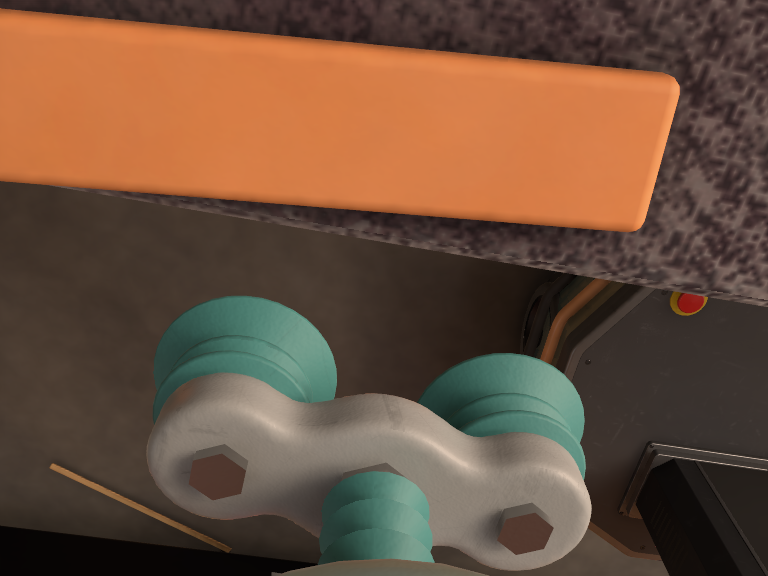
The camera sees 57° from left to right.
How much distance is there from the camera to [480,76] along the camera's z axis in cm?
24.5

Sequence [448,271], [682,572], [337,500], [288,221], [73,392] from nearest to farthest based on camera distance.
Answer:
[337,500], [288,221], [682,572], [448,271], [73,392]

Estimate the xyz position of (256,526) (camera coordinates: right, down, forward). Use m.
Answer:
(-0.251, 0.469, 1.399)

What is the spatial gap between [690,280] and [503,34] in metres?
0.13

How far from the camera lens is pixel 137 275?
115.0 cm

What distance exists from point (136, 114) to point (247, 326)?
0.16 meters

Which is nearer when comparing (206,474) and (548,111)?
(206,474)

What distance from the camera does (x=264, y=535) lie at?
141.0 cm

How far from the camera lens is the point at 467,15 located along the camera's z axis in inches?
9.89

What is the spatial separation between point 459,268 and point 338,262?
197 millimetres

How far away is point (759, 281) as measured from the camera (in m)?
0.30

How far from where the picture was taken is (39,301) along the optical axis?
3.829 feet

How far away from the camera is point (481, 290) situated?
117.8 cm

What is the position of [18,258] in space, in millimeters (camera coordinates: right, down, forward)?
(-582, -47, 1132)

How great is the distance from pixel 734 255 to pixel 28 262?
1102mm

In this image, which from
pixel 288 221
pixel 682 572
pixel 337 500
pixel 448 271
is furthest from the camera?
pixel 448 271

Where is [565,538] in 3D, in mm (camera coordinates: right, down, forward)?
(29, 40, 114)

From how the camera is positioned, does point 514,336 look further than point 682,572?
Yes

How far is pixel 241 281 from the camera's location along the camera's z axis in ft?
3.81

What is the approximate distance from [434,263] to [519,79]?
0.91m

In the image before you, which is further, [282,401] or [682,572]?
[682,572]

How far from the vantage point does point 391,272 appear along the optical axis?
1.16 meters
